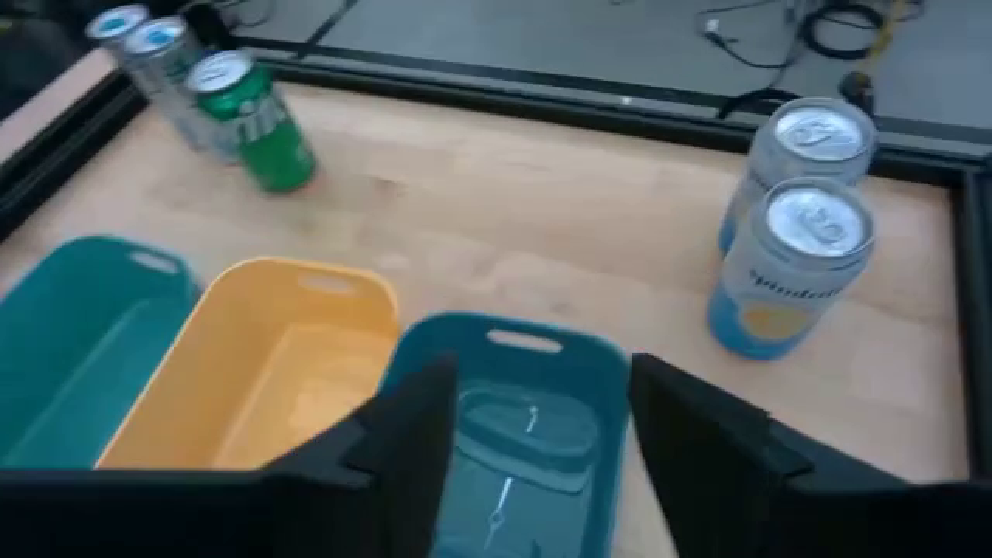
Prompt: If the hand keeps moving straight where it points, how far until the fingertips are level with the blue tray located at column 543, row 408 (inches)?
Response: 7.8 inches

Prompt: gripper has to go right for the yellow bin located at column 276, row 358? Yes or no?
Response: No

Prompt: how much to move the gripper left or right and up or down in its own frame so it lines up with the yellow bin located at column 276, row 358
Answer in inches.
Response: Left 7.4 inches, then down 5.6 inches

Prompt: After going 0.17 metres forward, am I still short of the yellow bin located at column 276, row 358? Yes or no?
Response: Yes

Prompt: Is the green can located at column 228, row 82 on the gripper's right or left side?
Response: Left

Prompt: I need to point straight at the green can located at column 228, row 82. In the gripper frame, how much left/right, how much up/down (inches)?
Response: Left 9.1 inches, then up 2.6 inches

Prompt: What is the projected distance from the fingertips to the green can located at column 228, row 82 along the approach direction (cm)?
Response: 34.1 centimetres

